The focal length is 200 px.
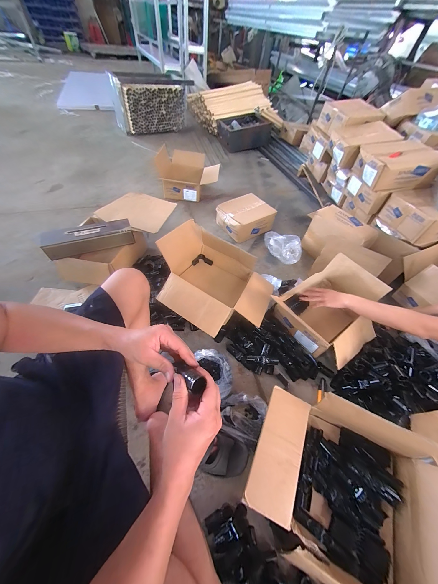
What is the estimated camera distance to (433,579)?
0.43 metres

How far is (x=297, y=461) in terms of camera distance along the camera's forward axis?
1.822ft

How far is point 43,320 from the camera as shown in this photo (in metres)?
0.38

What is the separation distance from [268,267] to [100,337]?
0.98 meters

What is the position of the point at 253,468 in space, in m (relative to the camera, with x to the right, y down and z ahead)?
(0.095, 0.480, 0.531)

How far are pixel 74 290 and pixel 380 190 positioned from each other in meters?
1.75

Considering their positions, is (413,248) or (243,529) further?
(413,248)

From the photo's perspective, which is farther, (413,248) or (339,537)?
(413,248)

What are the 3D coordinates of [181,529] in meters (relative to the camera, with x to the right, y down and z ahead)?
(-0.069, 0.436, 0.359)

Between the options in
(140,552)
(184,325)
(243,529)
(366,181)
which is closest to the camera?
(140,552)

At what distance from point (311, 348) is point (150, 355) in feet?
2.37

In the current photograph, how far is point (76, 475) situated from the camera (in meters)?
0.38

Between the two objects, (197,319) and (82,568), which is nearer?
(82,568)

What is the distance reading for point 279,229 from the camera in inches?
60.73

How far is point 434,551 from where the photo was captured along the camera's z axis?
45.7 cm

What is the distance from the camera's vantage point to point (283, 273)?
1.17 metres

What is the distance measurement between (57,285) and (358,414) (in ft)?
4.50

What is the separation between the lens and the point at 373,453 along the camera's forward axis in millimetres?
593

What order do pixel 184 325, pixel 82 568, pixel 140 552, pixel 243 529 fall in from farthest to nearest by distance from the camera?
1. pixel 184 325
2. pixel 243 529
3. pixel 82 568
4. pixel 140 552

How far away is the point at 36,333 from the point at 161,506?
14.21 inches

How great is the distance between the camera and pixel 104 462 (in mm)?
404

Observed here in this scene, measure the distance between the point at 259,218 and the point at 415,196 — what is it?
2.820 feet

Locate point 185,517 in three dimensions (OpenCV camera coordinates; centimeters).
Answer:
(-6.5, 44.1, 38.2)
